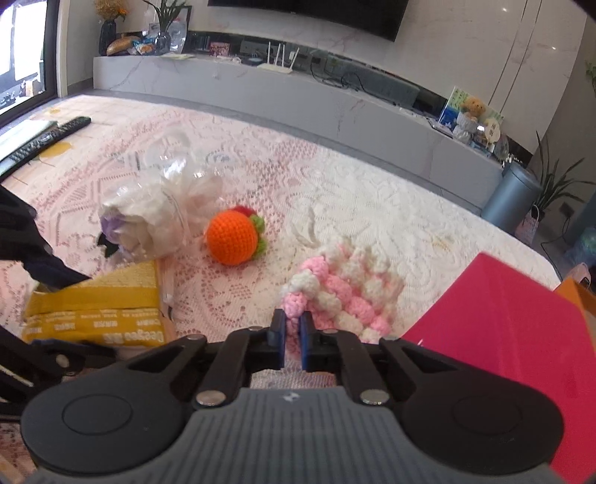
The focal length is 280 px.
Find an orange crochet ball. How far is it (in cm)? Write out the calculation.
Pixel: (232, 237)
Edges: (219, 213), (243, 262)
Apparent span = √((243 - 219)² + (262 - 213)²) = 55 px
True span ≈ 4.1 cm
Depth = focal length × true span / apparent span = 280 × 4.1 / 55 = 20.9 cm
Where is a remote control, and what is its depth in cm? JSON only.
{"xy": [75, 123], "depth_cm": 34.1}
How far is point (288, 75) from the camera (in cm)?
132.6
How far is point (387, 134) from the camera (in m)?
1.38
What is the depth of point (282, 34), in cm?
134.3
